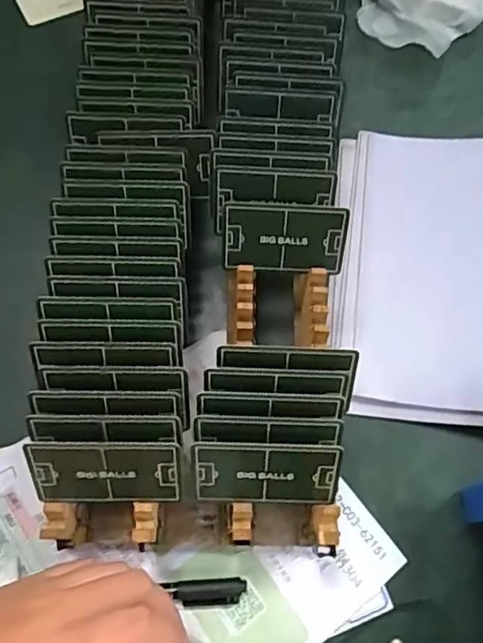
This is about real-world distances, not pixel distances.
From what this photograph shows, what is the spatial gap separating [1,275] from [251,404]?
24.4 cm

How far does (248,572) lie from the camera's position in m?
0.39

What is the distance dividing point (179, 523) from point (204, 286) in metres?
0.18

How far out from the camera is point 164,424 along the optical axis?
0.32 metres

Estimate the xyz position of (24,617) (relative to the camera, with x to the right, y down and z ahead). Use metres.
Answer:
(-0.102, 0.140, 0.276)

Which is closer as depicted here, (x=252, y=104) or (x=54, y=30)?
(x=252, y=104)

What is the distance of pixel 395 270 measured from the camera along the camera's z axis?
49.0 centimetres

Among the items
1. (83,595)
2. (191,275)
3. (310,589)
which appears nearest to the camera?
(83,595)

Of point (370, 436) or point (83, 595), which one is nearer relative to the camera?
point (83, 595)

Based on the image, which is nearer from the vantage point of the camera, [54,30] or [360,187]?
[360,187]

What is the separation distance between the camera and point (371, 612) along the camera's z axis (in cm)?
38.0

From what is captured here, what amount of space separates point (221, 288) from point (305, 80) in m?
0.17

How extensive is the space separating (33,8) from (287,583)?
601mm

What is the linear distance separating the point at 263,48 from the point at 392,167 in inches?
6.59

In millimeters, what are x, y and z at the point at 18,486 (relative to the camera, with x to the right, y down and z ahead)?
(-156, 116, 405)

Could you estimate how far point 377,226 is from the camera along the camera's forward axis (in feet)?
1.63

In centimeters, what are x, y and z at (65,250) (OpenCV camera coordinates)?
(-11.1, -4.5, 35.3)

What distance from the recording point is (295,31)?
41.8 centimetres

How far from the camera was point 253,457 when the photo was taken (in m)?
0.32

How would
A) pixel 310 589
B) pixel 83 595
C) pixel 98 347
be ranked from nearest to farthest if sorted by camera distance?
pixel 83 595 → pixel 98 347 → pixel 310 589

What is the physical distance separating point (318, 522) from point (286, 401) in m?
0.08

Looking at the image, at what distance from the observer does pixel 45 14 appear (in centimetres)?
58.0

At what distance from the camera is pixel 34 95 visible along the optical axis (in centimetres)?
51.6
